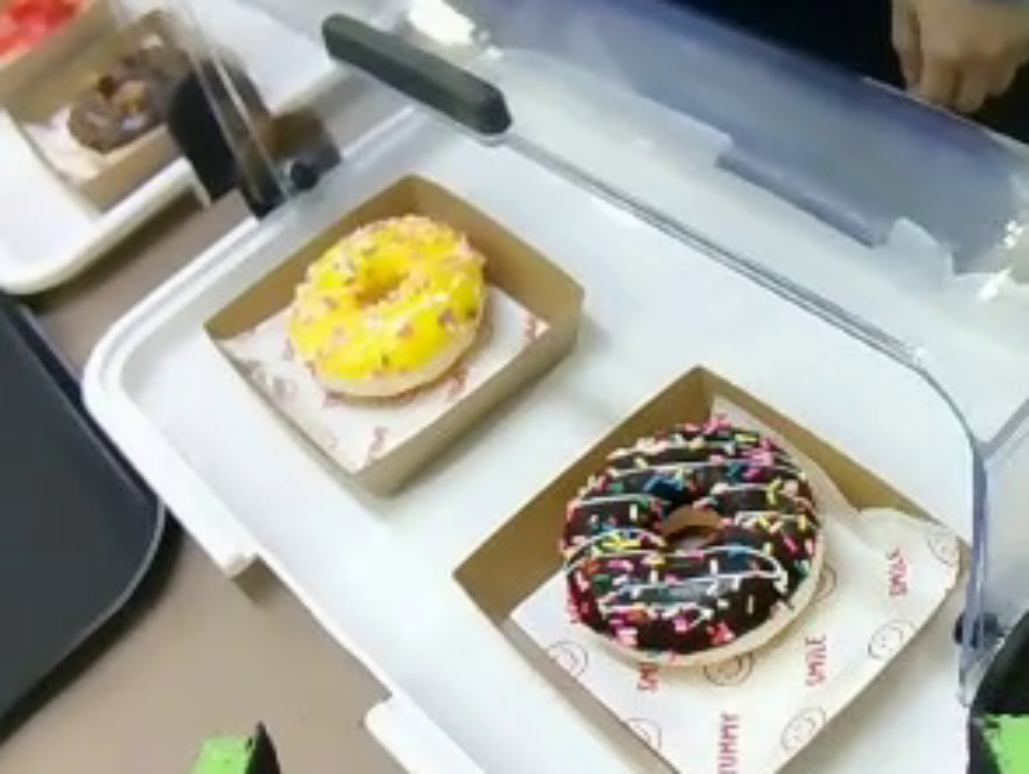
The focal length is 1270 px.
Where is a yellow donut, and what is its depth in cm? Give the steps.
Location: (390, 309)
Endpoints: (319, 379), (460, 237)
Span in the image = √((460 - 319)² + (379 - 237)²) = 200 px
True span ≈ 9.0 cm
Depth = focal length · true span / span in the image = 1270 · 9.0 / 200 = 57.1 cm
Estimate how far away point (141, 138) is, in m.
0.70
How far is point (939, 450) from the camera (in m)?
0.49
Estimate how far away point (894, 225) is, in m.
0.33
